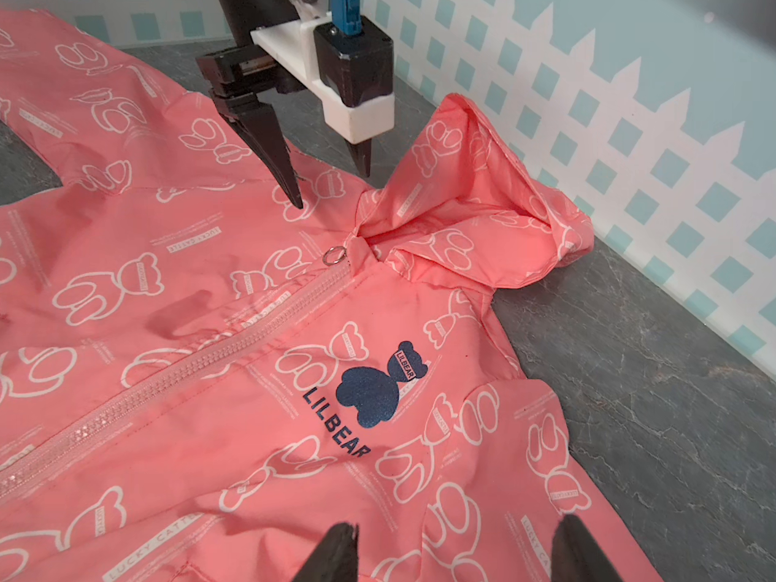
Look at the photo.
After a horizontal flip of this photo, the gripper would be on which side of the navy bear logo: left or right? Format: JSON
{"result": "left"}
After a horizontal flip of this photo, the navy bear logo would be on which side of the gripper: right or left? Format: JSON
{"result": "right"}
